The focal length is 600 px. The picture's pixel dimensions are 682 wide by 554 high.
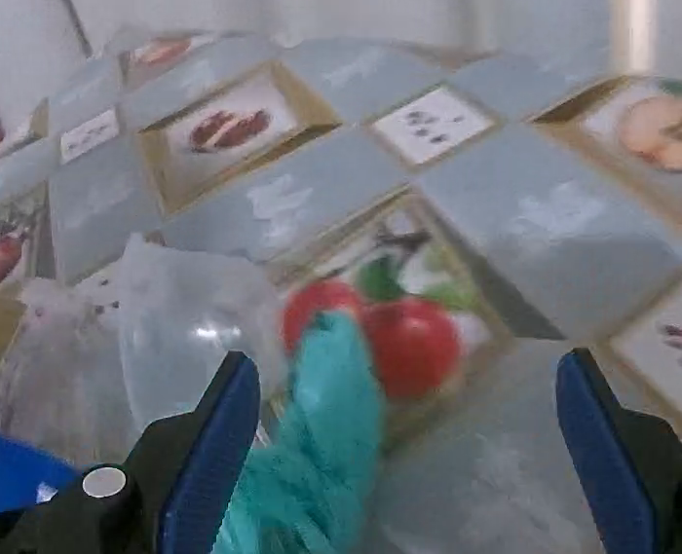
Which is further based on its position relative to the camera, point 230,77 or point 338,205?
point 230,77

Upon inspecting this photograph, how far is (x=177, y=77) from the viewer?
475 millimetres

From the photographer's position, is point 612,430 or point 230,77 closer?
point 612,430

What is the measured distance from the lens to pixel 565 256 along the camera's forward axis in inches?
10.16

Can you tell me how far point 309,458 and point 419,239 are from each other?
5.52 inches

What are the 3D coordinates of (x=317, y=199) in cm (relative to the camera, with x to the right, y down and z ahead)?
(-1.3, -4.2, 32.6)

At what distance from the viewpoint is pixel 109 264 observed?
33.4 cm

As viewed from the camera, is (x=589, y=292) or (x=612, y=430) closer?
(x=612, y=430)

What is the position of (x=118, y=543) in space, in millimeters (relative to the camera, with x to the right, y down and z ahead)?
(-30, 36, 71)

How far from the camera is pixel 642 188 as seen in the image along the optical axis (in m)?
0.27

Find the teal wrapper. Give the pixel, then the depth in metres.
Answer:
(317, 454), 0.180 metres

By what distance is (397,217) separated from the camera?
0.986 feet

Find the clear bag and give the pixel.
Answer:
(190,317)

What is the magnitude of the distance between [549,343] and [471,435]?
5.1 centimetres

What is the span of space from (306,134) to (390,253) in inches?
4.77

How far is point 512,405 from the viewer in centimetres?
22.1

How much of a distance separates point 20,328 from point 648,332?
0.974 ft

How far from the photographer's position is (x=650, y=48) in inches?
31.86

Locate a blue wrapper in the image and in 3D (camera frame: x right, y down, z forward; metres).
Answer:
(15, 473), at (-0.113, 0.069, 0.178)

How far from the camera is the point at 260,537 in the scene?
16.3 centimetres
